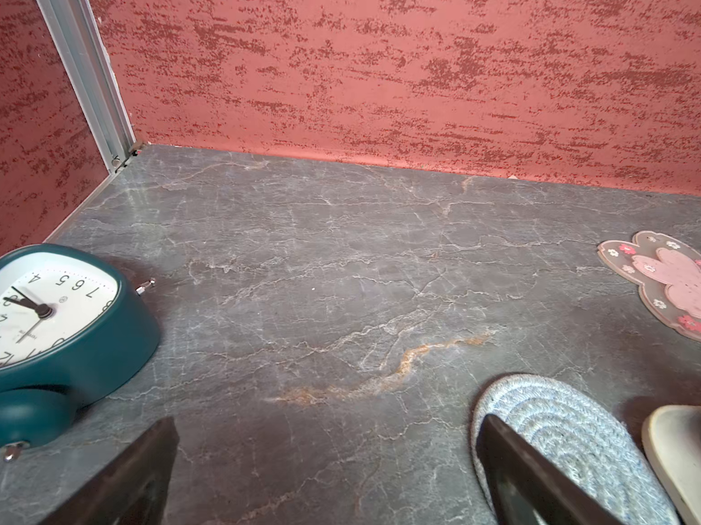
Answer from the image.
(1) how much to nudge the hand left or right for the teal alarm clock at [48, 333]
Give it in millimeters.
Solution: 146 millimeters left
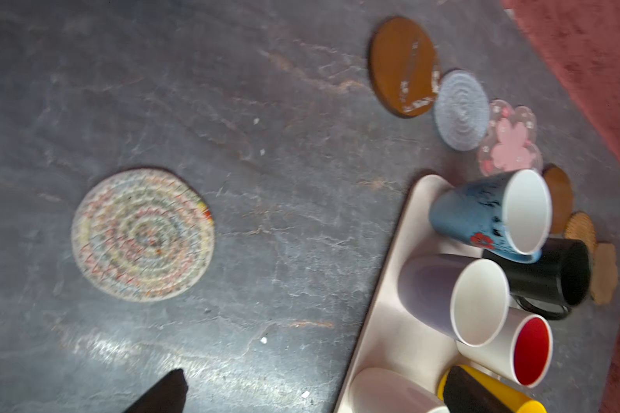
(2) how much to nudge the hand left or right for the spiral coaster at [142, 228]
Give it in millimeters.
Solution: 148 millimeters left
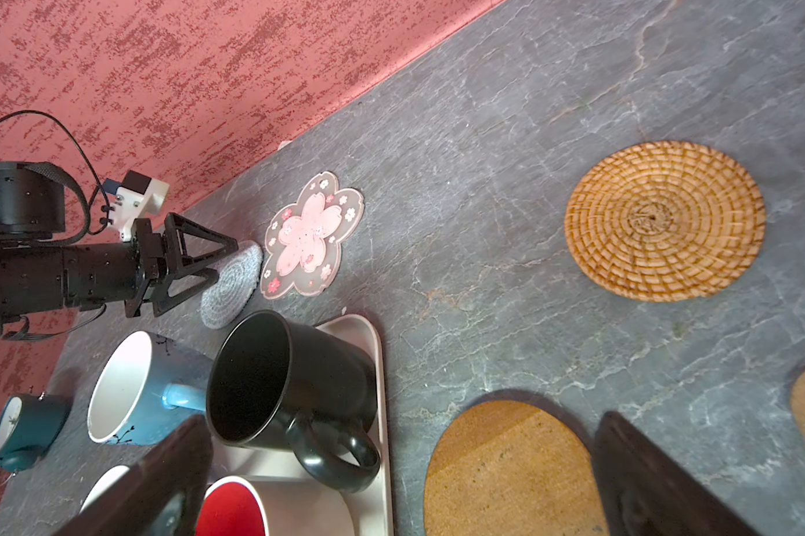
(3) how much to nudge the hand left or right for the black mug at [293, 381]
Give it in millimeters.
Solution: 65 millimeters left
